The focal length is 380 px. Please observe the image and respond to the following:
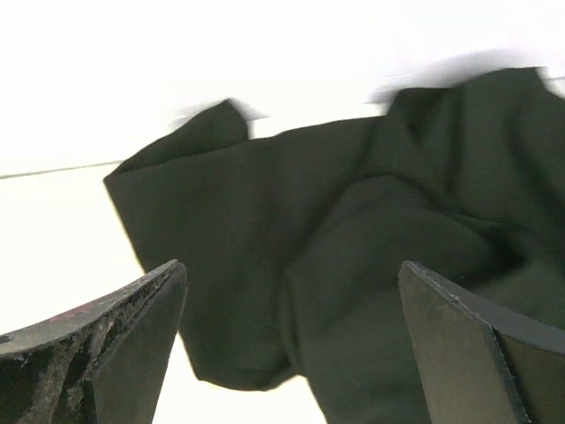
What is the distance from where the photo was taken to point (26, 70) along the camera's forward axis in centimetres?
25.1

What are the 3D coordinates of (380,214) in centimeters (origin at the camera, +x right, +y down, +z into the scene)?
(8.1, 0.2, 31.4)

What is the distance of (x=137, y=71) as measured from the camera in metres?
0.265

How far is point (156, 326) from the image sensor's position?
0.389ft

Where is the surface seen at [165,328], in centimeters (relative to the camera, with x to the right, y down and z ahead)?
(-3.8, 3.8, 12.7)

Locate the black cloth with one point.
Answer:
(425, 255)

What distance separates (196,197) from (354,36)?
187 mm

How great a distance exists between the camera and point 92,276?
34.0 centimetres

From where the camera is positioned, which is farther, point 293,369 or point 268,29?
point 293,369

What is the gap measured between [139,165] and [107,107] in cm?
6.6

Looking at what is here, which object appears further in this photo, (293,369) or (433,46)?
(293,369)

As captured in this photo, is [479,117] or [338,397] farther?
[479,117]

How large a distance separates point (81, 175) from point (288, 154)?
0.190 metres

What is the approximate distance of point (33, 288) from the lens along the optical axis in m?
0.341

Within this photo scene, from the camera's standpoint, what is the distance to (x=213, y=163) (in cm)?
35.0

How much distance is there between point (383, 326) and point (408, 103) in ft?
0.661

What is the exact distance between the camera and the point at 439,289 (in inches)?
4.24

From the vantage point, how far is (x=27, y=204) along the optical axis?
0.355 m
